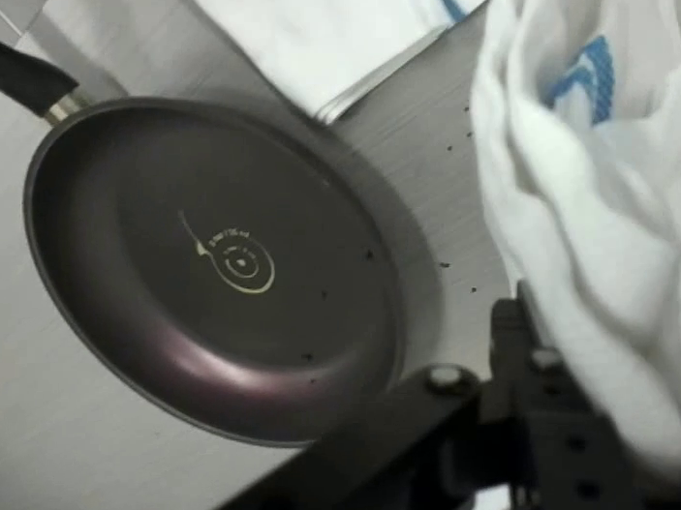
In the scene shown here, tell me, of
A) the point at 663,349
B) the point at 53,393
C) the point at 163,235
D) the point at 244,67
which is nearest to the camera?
the point at 663,349

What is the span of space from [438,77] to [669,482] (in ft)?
1.19

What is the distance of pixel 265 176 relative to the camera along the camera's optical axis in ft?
1.74

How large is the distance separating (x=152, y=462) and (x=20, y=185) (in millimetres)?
352

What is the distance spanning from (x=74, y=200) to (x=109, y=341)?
0.13m

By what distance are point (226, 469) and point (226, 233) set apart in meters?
0.33

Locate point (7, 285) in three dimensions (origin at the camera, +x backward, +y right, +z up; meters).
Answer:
(-0.742, -0.321, -0.030)

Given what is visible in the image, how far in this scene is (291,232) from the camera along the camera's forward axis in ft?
1.81

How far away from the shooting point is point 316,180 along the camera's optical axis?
0.51m

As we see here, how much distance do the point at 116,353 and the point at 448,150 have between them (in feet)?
1.16

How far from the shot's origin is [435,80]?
17.19 inches

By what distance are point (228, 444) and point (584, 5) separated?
2.247 ft

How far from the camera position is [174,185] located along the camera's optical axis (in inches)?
22.35

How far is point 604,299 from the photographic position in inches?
5.01

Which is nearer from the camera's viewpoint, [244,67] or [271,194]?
[244,67]

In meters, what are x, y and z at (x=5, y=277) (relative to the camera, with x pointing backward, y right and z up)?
(-0.735, -0.320, -0.021)

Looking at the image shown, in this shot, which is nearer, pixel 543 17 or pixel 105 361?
pixel 543 17

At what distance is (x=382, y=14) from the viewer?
0.40m

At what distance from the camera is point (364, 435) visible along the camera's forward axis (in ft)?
0.34

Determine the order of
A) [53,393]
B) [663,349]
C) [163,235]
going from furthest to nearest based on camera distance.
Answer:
1. [53,393]
2. [163,235]
3. [663,349]

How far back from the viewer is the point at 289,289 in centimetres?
58.7

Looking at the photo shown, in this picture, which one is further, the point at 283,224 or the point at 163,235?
the point at 163,235

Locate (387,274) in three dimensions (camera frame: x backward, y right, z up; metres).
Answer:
(-0.506, 0.034, -0.014)
